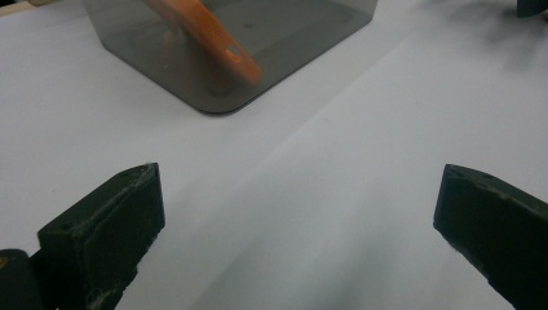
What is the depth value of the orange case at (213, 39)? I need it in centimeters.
15 cm
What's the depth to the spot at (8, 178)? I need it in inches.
6 in
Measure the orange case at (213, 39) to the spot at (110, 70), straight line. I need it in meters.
0.12 m
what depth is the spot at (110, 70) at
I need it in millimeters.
221 mm
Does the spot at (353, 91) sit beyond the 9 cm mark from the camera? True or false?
true
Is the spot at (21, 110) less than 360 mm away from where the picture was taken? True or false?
true
